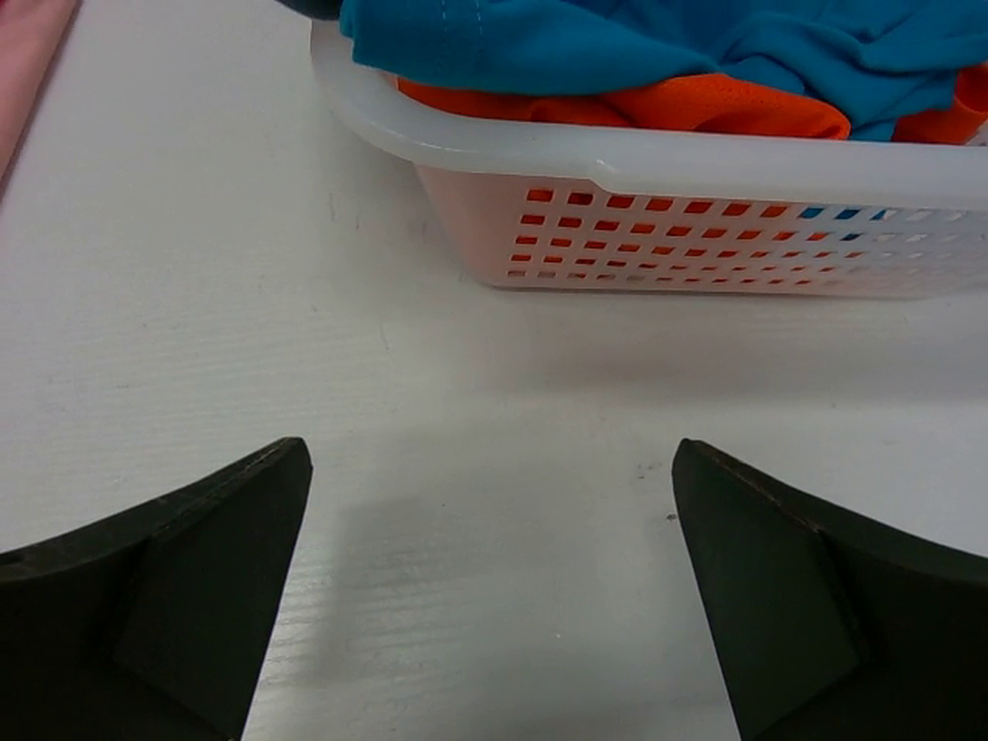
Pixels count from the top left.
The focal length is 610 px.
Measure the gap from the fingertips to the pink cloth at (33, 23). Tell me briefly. roughly 29.4 cm
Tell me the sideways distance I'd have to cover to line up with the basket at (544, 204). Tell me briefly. Around 1.4 cm to the right.
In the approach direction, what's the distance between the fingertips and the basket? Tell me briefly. 5.6 cm along the approach axis.
